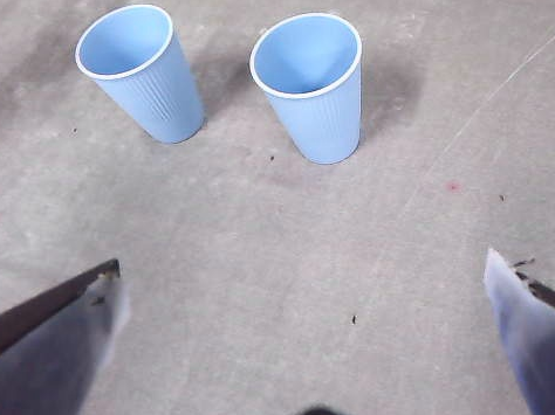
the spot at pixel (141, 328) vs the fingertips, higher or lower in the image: Lower.
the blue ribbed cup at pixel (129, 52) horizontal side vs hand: Left.
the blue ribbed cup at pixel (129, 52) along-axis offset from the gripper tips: 36.0 cm.
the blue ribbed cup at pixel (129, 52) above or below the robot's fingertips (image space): Above.
